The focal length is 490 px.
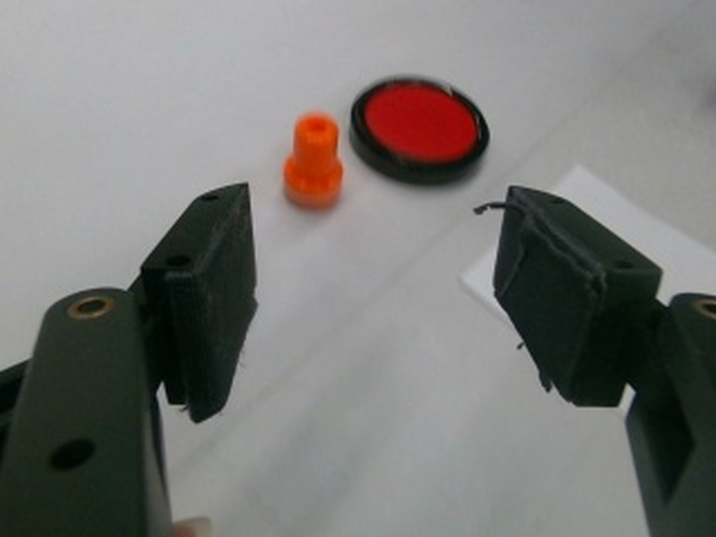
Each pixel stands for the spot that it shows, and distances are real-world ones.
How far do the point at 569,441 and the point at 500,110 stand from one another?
179 millimetres

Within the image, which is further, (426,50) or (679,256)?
(426,50)

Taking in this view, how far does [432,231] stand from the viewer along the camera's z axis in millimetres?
215

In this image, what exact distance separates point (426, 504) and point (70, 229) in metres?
0.167

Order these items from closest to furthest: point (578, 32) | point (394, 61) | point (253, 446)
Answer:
point (253, 446) < point (394, 61) < point (578, 32)

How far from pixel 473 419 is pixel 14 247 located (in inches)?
7.16

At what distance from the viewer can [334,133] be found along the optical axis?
198 mm

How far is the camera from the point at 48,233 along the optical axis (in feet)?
0.611

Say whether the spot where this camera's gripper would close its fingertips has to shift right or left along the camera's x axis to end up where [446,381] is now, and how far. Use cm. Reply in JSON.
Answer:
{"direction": "right", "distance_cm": 3.0}

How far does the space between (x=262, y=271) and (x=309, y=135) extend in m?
0.058

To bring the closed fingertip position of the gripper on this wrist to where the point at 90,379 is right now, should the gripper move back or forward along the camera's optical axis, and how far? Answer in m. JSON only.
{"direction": "back", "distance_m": 0.047}

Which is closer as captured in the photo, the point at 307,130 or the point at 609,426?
the point at 609,426

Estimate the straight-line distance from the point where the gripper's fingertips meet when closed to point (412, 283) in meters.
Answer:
0.093

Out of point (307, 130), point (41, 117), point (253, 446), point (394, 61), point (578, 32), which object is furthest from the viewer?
point (578, 32)

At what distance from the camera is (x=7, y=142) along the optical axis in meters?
0.210

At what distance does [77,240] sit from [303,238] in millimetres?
89

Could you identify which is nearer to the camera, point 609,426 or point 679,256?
point 609,426

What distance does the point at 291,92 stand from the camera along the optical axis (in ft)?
0.837

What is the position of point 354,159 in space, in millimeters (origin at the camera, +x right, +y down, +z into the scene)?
(-2, -52, 233)

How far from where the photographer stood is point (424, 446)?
162 mm

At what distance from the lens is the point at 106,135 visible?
22.0 centimetres

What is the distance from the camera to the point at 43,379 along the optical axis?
6.0cm

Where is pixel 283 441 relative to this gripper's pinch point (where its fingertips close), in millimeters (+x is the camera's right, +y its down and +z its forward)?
(-26, 61, 48)

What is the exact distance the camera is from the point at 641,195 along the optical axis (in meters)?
0.248

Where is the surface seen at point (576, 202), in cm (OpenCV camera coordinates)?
(10.6, -3.2, 23.8)

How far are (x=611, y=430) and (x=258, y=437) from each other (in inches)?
4.89

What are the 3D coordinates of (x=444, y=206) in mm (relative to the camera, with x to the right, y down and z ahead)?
(39, -28, 224)
